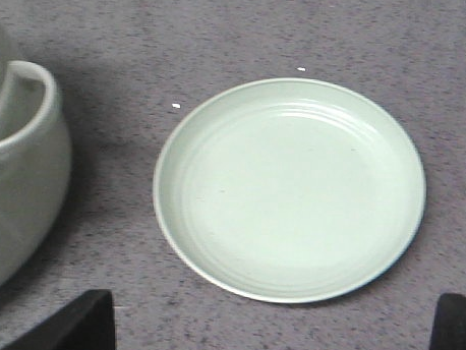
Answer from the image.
What is the forward (approach-axis) distance from the jaw tips to the pale green plate?
A: 50.4 centimeters
B: 94.6 centimeters
C: 177.4 centimeters
D: 26.9 centimeters
D
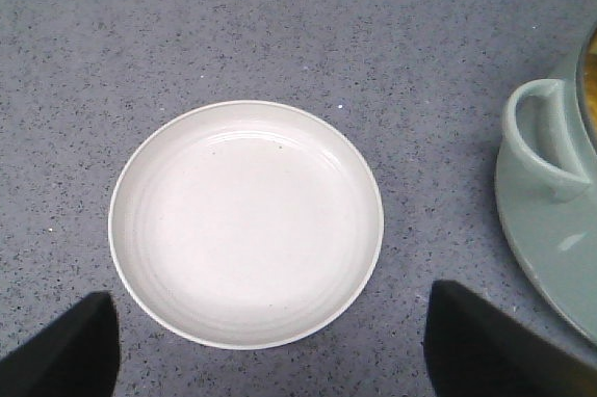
What is the forward (approach-axis) distance from the jaw tips to the pot @ (556, 161)?
A: 36.4 centimeters
B: 152.6 centimeters
C: 74.5 centimeters
D: 17.8 centimeters
D
